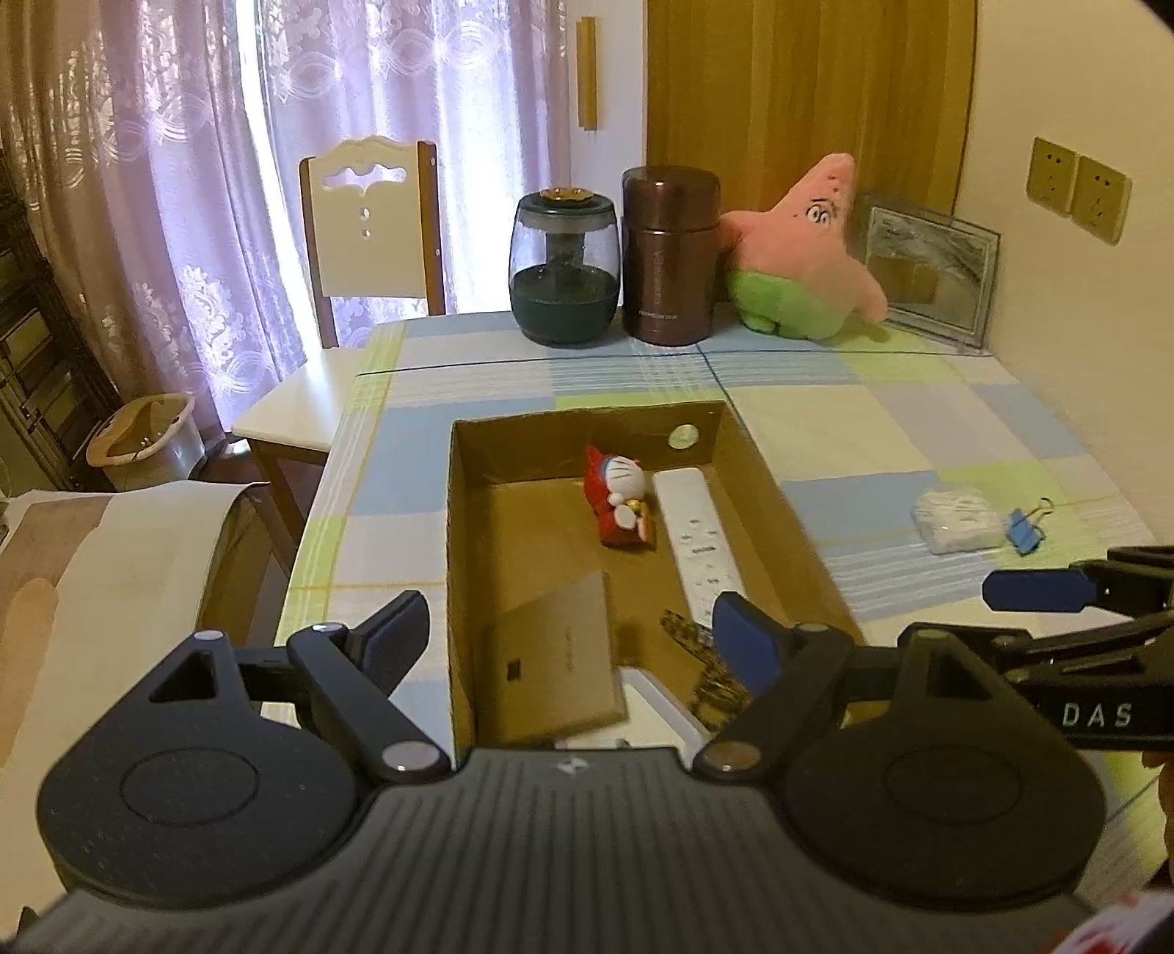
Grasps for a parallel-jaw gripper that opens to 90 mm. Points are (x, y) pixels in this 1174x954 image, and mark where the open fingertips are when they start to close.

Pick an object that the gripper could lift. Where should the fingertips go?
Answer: [[576, 514], [656, 496]]

